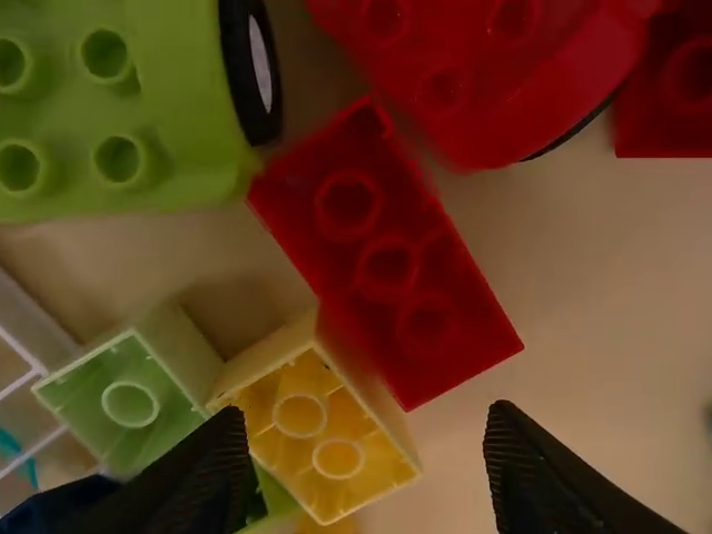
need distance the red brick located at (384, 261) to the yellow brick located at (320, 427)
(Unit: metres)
Around 0.046 metres.
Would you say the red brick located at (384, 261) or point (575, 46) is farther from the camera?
the red brick located at (384, 261)
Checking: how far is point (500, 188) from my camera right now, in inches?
Depth: 4.4 inches.
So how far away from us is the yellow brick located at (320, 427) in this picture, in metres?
0.109 metres, roughly.
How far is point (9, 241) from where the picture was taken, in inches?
Depth: 4.6 inches.
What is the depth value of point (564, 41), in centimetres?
It's 7.4 centimetres away.
